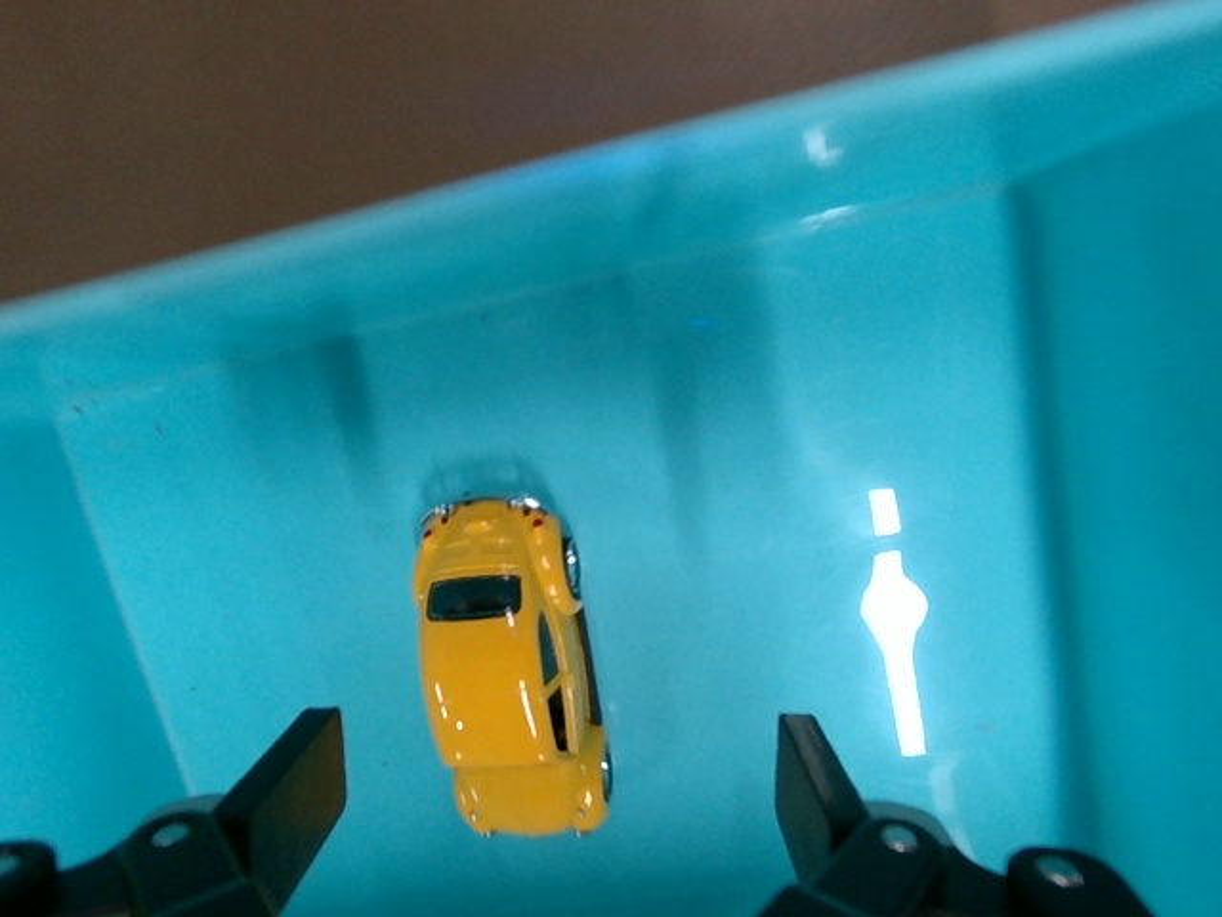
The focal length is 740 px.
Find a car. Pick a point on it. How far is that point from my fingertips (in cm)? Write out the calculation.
Where the fingertips would meet: at (566, 730), depth ≈ 16.4 cm
Car: at (510, 665), depth ≈ 19.3 cm
Ahead = object depth - fingertip depth = 19.3 - 16.4 = 2.9 cm
Right of the fingertips ≈ -1.7 cm
Down from the fingertips ≈ -0.6 cm
Distance = sqrt(ahead^2 + right^2 + down^2) = sqrt(2.9^2 + (-1.7)^2 + (-0.6)^2) = 3.4 cm
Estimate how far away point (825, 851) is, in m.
0.114
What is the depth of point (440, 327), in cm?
21.2
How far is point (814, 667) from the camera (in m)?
0.223
